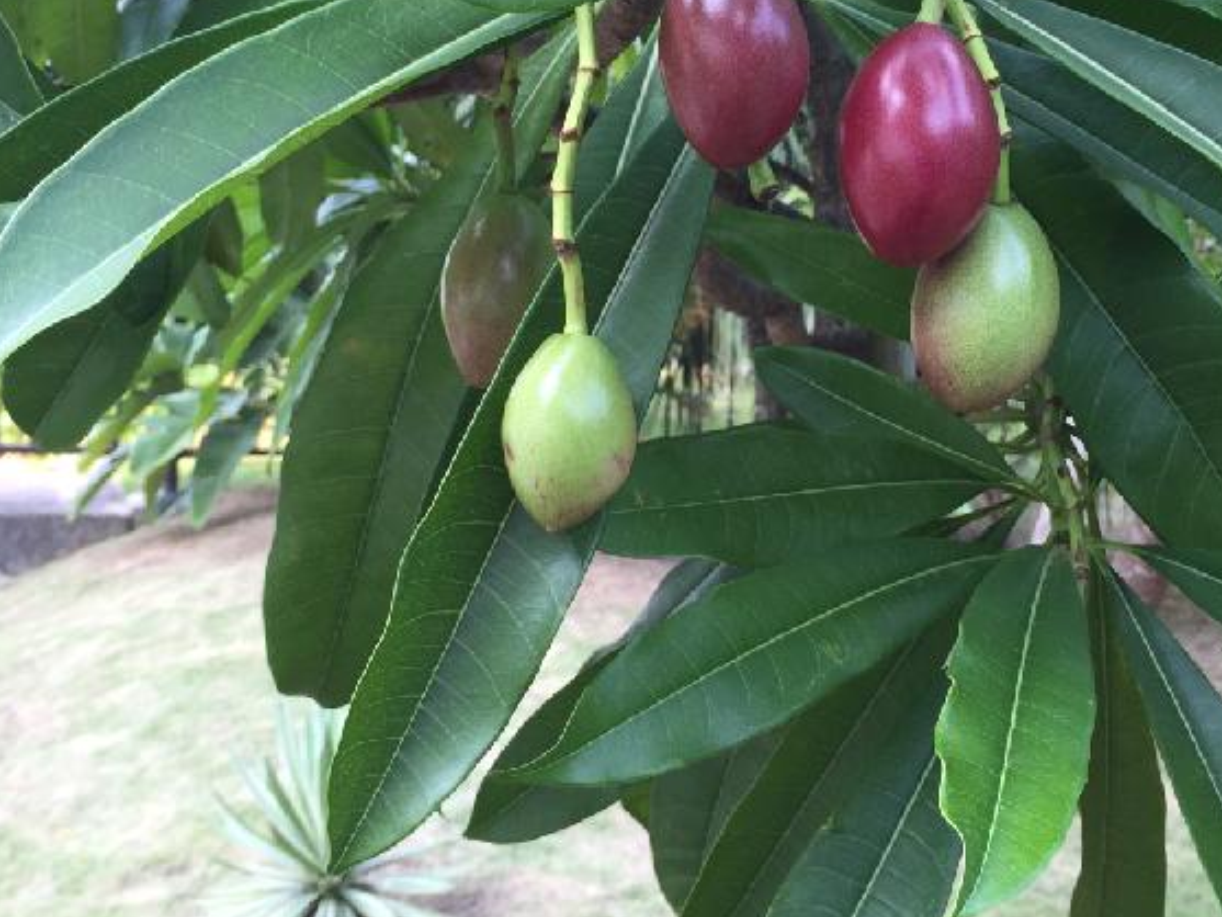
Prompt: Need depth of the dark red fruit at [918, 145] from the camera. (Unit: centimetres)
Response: approximately 79.9 cm

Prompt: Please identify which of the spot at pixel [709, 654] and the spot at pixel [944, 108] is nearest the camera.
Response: the spot at pixel [944, 108]

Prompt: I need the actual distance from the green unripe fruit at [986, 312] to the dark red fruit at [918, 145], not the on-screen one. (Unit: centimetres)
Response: approximately 7.5 cm

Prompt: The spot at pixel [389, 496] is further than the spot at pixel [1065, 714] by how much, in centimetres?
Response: approximately 18.6 cm

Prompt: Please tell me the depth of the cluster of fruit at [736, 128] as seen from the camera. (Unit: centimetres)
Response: approximately 82.2 cm

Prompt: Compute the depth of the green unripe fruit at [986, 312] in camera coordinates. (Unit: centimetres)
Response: approximately 84.6 cm

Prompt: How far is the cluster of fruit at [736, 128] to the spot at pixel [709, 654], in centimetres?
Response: approximately 23.4 cm

